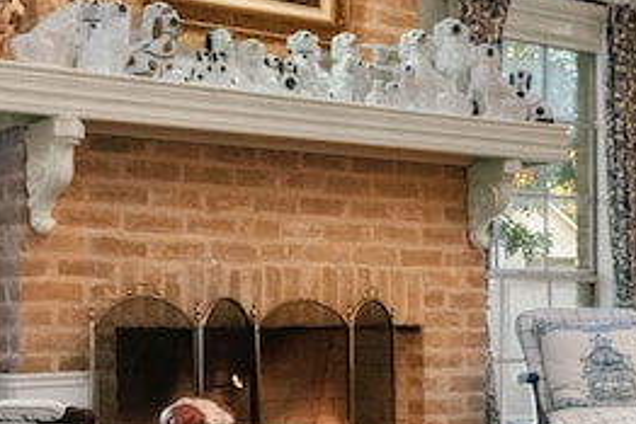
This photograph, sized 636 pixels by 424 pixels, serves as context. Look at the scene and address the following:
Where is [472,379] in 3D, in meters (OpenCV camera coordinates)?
(0.67, 0.72, 4.90)

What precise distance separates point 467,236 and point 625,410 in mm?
1012

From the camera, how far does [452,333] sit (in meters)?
4.89

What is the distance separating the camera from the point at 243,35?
15.1 feet

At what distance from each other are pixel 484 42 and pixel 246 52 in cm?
162

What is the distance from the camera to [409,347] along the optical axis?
4781mm

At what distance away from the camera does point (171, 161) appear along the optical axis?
427 cm

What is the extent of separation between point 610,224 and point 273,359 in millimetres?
2371

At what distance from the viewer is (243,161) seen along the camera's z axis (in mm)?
4435

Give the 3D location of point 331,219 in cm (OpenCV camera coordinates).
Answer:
(5, 3, 463)

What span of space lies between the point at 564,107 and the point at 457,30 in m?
1.64

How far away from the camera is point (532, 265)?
592 cm

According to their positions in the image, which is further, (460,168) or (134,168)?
(460,168)

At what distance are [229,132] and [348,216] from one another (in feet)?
2.48

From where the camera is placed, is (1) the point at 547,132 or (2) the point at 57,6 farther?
(1) the point at 547,132

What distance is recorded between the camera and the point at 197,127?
405 cm

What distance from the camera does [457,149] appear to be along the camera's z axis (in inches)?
183

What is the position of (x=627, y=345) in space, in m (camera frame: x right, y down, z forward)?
(1.33, 0.58, 4.90)

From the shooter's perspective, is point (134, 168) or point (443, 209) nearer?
point (134, 168)

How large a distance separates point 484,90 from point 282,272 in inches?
44.5

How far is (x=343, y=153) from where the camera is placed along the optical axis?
464 cm
